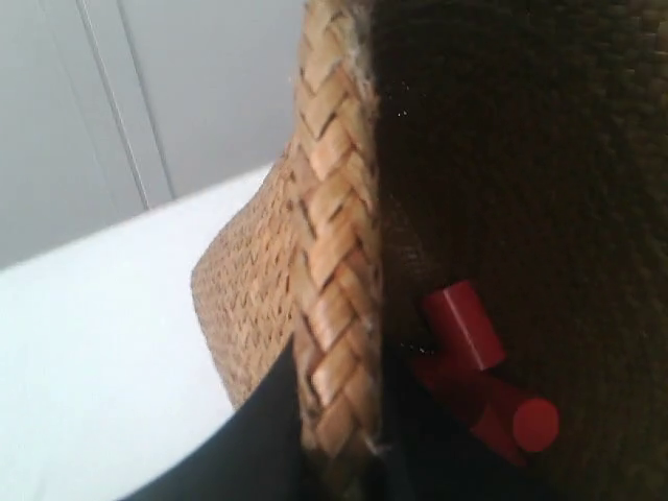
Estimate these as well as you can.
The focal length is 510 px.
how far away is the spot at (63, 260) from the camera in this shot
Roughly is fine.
64 cm
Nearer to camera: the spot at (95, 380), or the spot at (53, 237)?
The spot at (95, 380)
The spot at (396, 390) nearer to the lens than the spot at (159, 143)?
Yes
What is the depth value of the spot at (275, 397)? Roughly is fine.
9 cm
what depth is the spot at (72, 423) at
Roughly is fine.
48 cm
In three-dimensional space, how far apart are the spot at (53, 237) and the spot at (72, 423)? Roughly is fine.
26 cm
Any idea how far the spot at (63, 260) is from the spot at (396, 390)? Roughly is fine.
65 cm
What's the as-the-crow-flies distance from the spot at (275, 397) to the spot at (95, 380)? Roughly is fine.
50 cm
